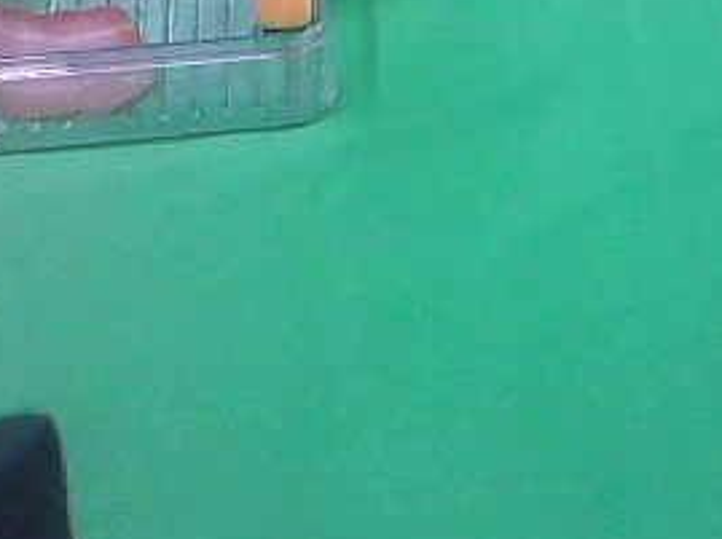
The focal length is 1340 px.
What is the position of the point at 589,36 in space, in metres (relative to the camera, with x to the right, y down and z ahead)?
(0.082, -0.084, 0.473)

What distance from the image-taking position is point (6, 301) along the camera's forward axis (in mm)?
429

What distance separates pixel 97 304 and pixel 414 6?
0.160 meters

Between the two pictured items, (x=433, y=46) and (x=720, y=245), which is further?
(x=433, y=46)

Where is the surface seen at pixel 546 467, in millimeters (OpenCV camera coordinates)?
(52, 56, 383)

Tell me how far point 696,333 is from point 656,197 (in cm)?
5.2

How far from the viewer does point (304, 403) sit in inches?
15.77

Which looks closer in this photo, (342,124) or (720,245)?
(720,245)

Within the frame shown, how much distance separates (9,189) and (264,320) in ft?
0.339

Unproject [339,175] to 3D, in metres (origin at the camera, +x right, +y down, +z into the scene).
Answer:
(-0.007, -0.031, 0.446)

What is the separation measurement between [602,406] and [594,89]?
123mm

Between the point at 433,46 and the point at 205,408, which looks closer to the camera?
the point at 205,408

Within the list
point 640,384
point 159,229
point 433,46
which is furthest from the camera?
point 433,46

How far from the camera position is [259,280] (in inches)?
16.77

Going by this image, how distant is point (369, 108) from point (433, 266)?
0.070 meters

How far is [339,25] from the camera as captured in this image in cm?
48.5

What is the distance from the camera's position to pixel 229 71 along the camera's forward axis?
0.443 metres

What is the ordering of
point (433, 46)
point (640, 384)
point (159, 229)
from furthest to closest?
point (433, 46) → point (159, 229) → point (640, 384)

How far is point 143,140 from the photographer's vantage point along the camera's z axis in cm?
46.2

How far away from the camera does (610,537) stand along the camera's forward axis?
370 mm

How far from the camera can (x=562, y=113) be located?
1.491 feet

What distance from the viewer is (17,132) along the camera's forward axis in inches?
18.25

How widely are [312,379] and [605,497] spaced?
92mm
